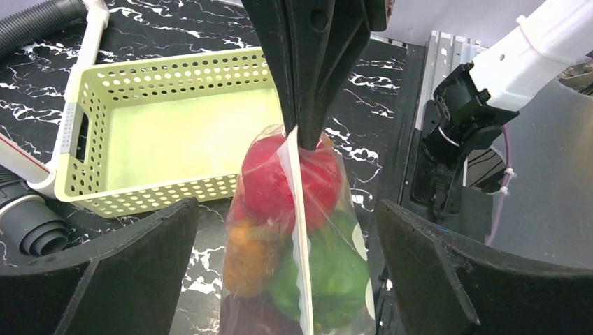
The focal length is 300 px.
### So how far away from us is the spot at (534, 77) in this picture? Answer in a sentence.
The camera is separated from the spot at (534, 77) by 303mm.

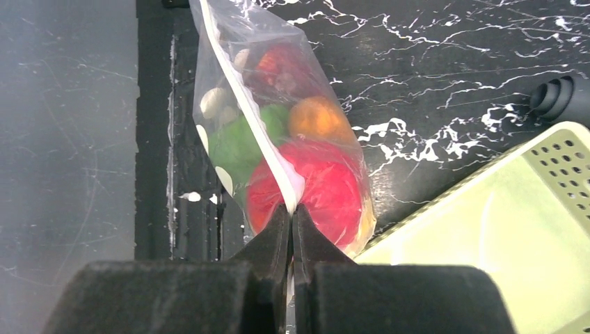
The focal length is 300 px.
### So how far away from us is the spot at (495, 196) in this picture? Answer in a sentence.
The camera is separated from the spot at (495, 196) by 356mm.

